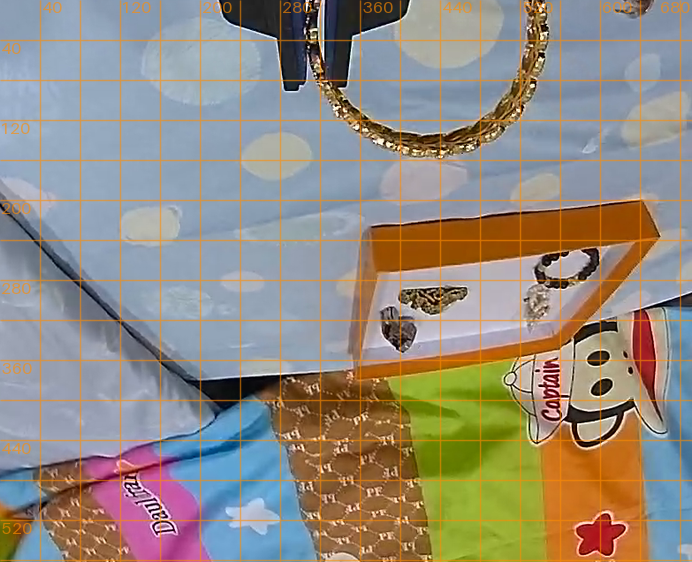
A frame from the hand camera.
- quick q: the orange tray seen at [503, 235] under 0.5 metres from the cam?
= Yes.
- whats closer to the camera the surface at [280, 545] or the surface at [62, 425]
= surface at [62, 425]
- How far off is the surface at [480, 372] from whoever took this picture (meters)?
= 0.619
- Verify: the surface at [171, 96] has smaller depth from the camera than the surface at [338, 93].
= No.
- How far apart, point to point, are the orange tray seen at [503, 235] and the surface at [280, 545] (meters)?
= 0.505
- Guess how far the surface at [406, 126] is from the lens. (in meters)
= 0.258
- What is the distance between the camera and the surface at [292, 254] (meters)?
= 0.344
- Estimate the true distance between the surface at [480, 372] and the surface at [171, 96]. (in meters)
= 0.498
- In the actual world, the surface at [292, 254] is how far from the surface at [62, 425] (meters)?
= 0.337
